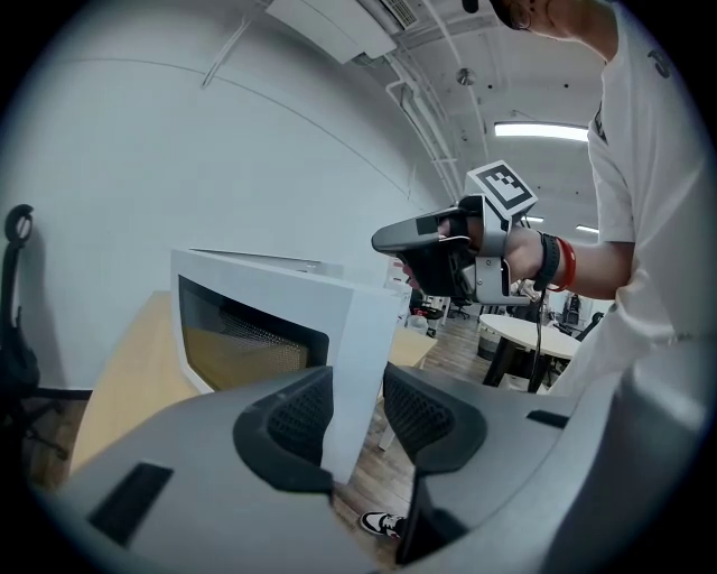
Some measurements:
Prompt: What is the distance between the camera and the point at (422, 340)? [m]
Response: 0.72

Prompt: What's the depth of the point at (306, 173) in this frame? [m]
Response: 1.23

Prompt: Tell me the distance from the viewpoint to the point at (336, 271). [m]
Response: 0.55

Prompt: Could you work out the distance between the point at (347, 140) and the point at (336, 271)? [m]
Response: 1.70

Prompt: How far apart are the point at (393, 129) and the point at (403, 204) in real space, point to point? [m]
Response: 1.16

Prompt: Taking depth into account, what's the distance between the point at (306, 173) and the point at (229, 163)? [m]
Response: 0.61

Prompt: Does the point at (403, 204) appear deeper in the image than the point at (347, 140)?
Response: Yes

